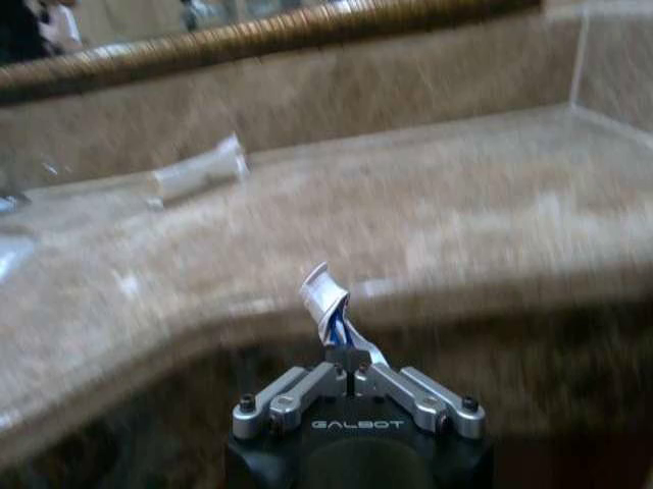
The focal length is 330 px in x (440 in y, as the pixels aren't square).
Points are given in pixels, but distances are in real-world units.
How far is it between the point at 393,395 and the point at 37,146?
0.823 meters

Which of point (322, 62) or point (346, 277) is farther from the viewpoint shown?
point (322, 62)

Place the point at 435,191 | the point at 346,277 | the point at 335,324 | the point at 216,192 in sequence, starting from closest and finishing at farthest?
the point at 335,324, the point at 346,277, the point at 435,191, the point at 216,192

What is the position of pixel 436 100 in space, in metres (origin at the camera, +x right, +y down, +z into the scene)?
(0.196, -0.209, 0.607)

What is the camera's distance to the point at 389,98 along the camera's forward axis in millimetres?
611

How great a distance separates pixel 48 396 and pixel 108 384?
3.7 cm

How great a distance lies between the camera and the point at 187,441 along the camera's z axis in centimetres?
31.0

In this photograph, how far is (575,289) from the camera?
0.274 metres

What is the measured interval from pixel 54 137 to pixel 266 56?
1.457 ft

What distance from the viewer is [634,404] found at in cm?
32.7

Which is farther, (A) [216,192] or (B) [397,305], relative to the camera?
(A) [216,192]

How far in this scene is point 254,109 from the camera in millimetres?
625

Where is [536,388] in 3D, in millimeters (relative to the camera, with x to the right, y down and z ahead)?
(199, 99, 316)

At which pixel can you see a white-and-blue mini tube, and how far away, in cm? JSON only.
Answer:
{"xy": [327, 296], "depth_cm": 24.6}

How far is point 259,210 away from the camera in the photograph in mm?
459

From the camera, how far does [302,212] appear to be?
0.430 meters

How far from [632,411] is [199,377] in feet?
1.383

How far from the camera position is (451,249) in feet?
1.011
